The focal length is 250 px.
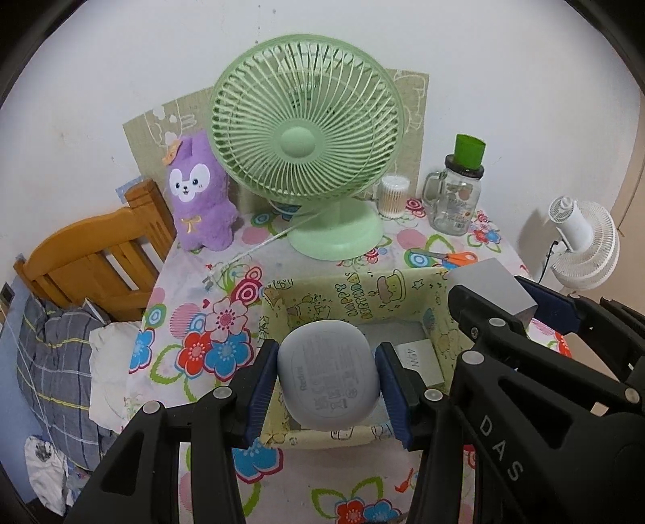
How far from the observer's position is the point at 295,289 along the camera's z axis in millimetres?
253

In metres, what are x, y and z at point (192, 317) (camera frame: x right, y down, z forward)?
(-0.206, 0.056, 0.344)

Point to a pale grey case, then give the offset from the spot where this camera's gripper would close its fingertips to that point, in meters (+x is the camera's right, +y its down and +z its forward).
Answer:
[329,377], offset (0.002, 0.006, -0.031)

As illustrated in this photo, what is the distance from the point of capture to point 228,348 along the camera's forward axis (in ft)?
1.015

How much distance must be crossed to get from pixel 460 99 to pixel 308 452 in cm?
63.1

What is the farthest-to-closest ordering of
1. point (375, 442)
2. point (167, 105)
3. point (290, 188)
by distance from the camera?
point (167, 105)
point (290, 188)
point (375, 442)

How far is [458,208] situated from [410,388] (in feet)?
1.311

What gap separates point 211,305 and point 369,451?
30.1cm

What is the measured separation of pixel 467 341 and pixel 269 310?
19.1cm

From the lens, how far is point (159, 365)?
291 mm

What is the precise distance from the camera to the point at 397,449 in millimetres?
216

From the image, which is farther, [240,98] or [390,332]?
[390,332]

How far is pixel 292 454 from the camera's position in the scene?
22.1 cm

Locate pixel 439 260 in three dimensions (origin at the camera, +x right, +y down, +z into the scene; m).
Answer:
(0.193, -0.035, 0.388)

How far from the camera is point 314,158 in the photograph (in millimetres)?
229

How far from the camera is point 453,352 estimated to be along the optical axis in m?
0.221

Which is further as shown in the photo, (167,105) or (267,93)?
(167,105)

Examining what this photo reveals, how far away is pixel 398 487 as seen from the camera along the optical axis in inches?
7.33
